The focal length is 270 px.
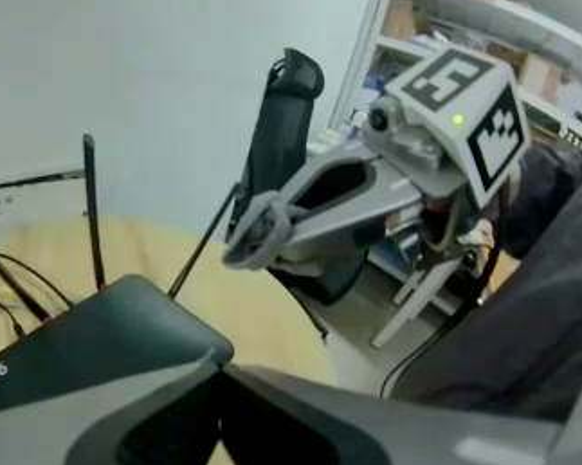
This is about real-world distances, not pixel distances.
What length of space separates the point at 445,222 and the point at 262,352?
0.261m

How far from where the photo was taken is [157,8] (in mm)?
377

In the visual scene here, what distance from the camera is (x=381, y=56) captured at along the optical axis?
5.319 ft

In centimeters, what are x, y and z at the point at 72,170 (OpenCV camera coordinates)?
(-38.2, -11.9, 37.9)

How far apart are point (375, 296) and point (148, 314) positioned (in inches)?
73.17

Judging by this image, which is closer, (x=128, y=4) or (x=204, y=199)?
(x=128, y=4)

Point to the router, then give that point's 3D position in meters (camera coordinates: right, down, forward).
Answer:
[94,334], at (-0.193, 0.106, 0.216)

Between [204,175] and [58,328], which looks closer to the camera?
[58,328]

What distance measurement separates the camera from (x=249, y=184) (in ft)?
3.049

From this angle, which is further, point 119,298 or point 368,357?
point 368,357

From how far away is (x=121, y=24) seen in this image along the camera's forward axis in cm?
33.8

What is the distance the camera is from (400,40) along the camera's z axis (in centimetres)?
139.4

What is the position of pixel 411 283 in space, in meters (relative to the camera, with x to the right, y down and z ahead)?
(0.821, 0.336, 1.838)

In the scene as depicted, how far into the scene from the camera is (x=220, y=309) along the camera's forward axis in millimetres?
368

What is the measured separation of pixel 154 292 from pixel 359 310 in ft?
5.332

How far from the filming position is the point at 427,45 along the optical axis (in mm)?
1366

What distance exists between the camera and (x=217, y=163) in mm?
712

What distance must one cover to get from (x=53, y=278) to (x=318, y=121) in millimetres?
1396
